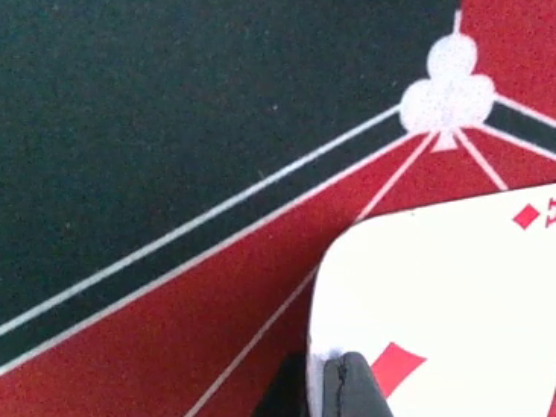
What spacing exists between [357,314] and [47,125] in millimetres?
54

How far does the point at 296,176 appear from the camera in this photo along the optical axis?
8.1cm

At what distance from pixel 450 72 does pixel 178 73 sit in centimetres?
3.9

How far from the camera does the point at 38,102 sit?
0.065 m

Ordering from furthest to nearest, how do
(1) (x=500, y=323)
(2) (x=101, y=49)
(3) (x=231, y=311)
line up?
1. (1) (x=500, y=323)
2. (3) (x=231, y=311)
3. (2) (x=101, y=49)

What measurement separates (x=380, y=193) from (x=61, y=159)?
0.044 m

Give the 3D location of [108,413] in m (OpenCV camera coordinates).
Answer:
(-0.023, 0.028, 0.085)

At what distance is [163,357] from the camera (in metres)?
0.085

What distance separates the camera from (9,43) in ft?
0.203

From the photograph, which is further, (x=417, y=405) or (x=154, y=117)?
(x=417, y=405)

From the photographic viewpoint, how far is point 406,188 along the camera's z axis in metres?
0.089

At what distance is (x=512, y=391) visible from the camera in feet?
0.391

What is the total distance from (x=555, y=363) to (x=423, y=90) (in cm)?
7.2

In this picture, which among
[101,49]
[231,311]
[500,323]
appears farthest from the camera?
[500,323]

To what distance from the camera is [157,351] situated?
8.4cm

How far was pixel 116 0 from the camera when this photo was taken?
6.4 cm

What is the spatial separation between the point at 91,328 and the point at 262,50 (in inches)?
1.63

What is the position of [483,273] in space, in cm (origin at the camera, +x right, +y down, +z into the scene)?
(3.6, 1.1, 10.2)

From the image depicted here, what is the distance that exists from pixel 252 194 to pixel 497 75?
0.041m

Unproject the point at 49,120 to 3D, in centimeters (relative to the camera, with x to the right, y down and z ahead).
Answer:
(-2.5, -1.0, 6.7)

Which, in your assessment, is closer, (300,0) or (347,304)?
(300,0)

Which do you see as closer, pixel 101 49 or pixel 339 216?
pixel 101 49

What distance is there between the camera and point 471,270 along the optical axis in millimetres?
100
